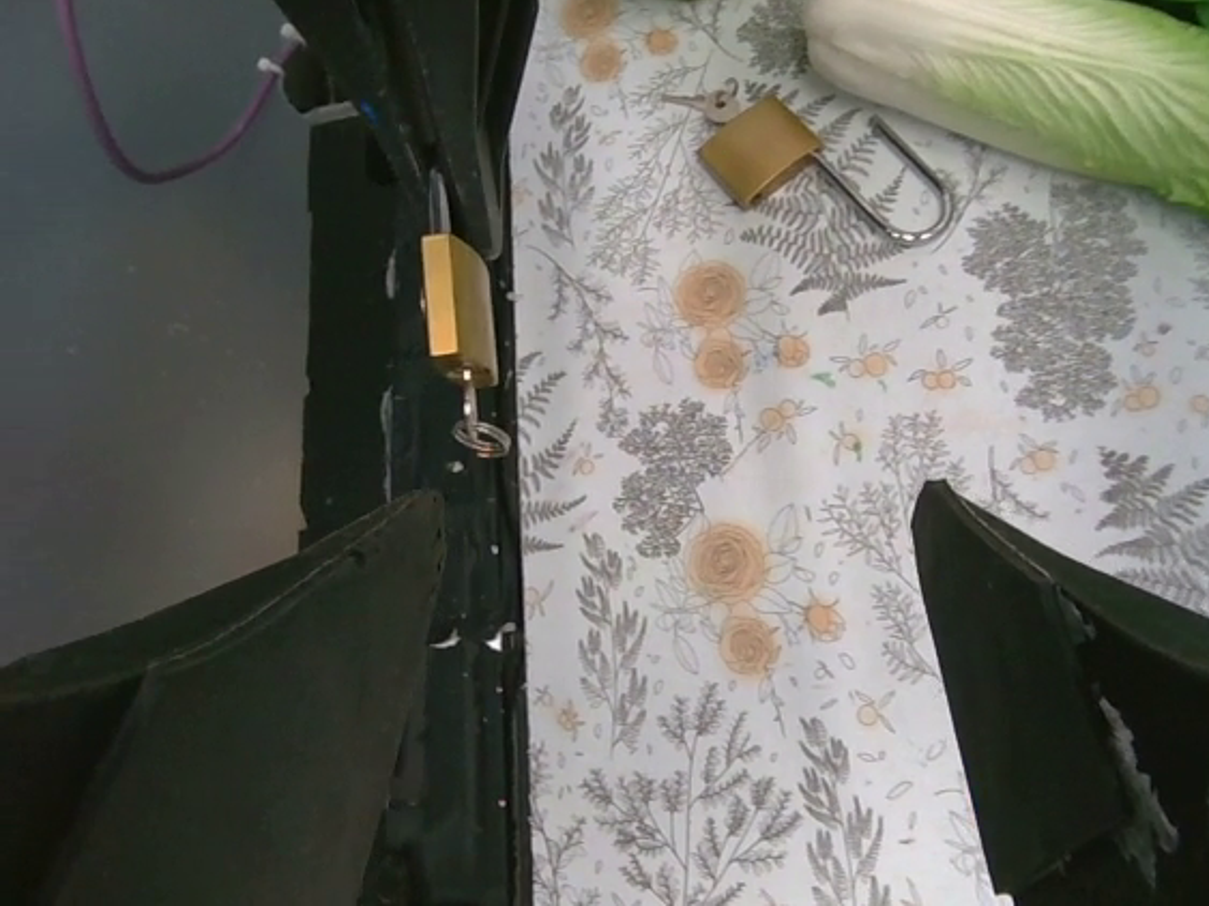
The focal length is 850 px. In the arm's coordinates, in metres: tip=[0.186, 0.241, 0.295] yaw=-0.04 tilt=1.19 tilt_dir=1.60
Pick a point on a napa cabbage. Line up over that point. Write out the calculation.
Napa cabbage: at (1096, 80)
Going straight down, the gripper lands at: (789, 614)
Error right in the image ~ 0.153 m
Error up in the image ~ 0.230 m
Image right, in the arm's axes = (cos(yaw), sin(yaw)) = (cos(-0.04), sin(-0.04)) = (0.999, -0.040)
Image up, in the arm's axes = (-sin(yaw), cos(yaw)) = (0.040, 0.999)
Move = error right * image right + error up * image up = 0.153 * (0.999, -0.040) + 0.230 * (0.040, 0.999) = (0.162, 0.224) m
New position = tip + move = (0.186, 0.241) + (0.162, 0.224) = (0.348, 0.465) m
Length of the move = sqrt(0.162**2 + 0.224**2) = 0.276 m
Lined up already (within 0.02 m)? 0.276 >= 0.02, so no
